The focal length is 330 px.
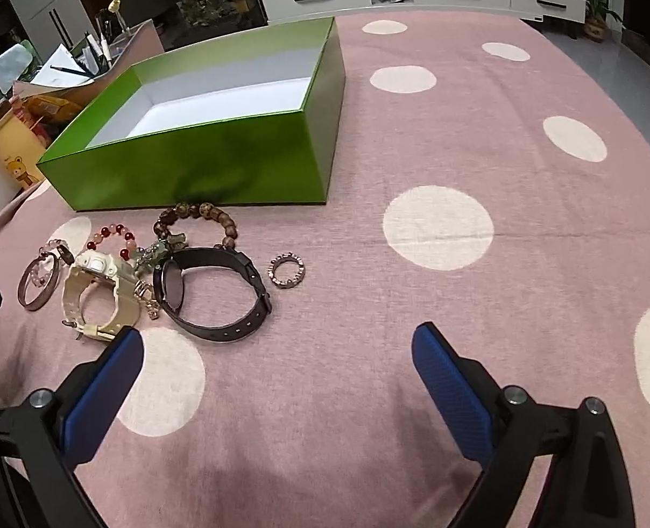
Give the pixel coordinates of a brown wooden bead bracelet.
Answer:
[198,218]

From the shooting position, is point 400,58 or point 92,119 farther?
point 400,58

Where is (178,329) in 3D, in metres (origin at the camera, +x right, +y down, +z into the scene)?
(-0.088, 0.042, 0.187)

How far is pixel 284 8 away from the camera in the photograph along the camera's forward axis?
4.601 feet

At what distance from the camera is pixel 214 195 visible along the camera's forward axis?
0.754ft

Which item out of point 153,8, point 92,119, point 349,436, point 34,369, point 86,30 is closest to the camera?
point 349,436

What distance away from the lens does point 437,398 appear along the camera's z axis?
0.099m

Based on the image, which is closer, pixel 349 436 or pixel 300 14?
pixel 349 436

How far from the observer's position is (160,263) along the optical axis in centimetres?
17.9

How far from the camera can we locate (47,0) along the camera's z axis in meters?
1.247

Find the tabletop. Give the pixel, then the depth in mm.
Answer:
(472, 143), 238 mm

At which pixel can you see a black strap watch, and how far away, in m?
(214,293), 0.198 m

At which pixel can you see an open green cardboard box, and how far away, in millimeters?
[198, 164], 204 millimeters

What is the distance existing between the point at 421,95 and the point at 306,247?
0.664 feet

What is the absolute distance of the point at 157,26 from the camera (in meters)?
2.487

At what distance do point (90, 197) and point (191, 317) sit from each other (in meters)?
0.177

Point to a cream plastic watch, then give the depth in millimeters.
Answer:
[99,299], 207 millimeters

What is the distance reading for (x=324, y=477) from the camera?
0.432 ft

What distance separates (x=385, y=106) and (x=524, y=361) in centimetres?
24.6

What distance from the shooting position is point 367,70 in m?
0.333

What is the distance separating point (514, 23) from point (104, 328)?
0.695 m

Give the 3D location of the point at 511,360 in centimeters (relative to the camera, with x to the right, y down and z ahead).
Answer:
(9.8, 5.1, 14.7)

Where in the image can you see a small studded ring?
(286,270)
